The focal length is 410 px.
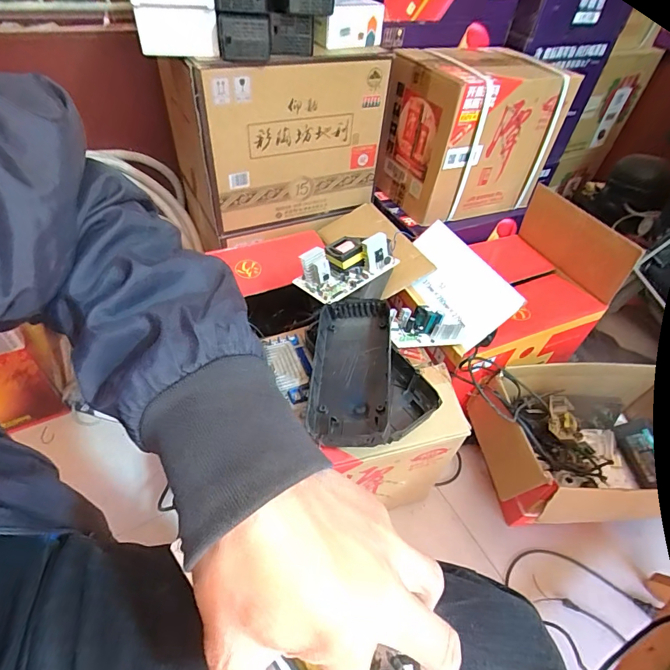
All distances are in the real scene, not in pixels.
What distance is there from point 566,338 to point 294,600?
854 mm

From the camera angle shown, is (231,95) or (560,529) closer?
(231,95)

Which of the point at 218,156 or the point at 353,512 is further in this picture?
the point at 218,156

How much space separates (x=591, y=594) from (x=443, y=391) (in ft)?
1.567

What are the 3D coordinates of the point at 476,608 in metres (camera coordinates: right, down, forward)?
(0.098, 0.191, 0.283)

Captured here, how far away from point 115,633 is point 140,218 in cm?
27.5

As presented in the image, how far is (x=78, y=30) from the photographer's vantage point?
0.806 metres

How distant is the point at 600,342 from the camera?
3.493 feet

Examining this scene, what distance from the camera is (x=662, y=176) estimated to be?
1.090m

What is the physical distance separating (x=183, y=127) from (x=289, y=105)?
0.779ft

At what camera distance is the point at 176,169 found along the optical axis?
0.950 m

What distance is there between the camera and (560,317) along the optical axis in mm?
797

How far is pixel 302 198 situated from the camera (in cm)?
88.8

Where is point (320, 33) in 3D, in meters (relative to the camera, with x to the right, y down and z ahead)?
(-0.027, -0.539, 0.725)

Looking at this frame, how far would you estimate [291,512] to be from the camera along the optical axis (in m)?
0.185

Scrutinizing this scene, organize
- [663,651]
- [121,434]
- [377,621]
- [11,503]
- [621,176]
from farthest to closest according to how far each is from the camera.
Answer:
[621,176] > [121,434] > [663,651] > [11,503] > [377,621]

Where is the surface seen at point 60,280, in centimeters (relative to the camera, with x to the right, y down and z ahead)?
(-15.0, -3.0, 22.3)

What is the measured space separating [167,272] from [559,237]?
0.887 m

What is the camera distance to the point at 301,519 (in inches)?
7.31

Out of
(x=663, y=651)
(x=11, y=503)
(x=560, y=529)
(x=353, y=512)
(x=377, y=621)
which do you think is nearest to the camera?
(x=377, y=621)

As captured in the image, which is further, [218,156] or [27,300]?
[218,156]

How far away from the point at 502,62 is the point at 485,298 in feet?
1.599

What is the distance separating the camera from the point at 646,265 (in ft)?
3.177
